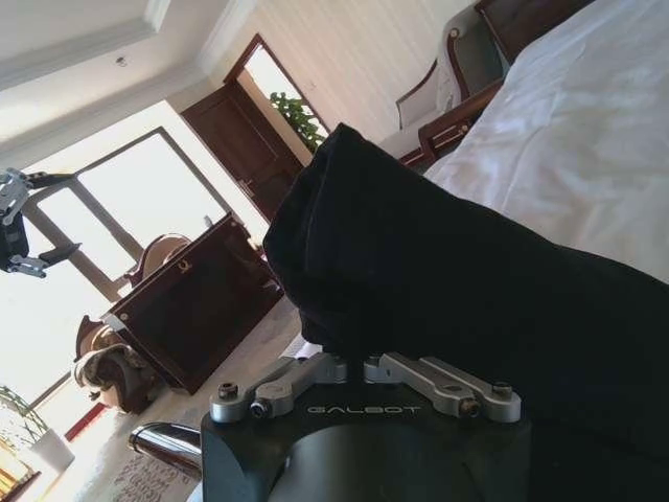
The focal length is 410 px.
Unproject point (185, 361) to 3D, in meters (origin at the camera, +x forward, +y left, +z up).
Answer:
(3.039, 1.074, -0.797)

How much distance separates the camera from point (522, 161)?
581 mm

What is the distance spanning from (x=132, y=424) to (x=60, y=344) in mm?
1381

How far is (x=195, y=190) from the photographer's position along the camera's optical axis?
16.715 ft

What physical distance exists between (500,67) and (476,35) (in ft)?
1.332

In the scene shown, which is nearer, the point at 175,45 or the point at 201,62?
the point at 175,45

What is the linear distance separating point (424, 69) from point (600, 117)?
136.06 inches

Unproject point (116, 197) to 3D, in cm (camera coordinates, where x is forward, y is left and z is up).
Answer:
(453.8, 237.7, 63.7)

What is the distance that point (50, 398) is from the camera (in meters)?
3.638

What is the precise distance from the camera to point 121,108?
4339 mm

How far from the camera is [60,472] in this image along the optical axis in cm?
311.6

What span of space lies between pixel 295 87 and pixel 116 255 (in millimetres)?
2692

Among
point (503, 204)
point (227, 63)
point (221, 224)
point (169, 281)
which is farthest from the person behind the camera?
point (227, 63)

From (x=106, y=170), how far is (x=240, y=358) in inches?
118.14

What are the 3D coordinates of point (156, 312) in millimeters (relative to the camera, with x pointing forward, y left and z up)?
(2975, 1265, -422)

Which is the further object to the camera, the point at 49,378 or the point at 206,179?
the point at 206,179

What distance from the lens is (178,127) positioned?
4.753m

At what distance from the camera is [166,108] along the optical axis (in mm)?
4671

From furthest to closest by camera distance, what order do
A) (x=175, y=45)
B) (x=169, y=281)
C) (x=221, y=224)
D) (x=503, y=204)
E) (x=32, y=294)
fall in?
(x=175, y=45)
(x=32, y=294)
(x=221, y=224)
(x=169, y=281)
(x=503, y=204)

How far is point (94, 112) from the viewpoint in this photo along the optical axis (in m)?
4.180

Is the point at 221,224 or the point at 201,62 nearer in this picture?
the point at 221,224

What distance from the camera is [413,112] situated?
3795mm

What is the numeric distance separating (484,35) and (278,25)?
217.8 centimetres
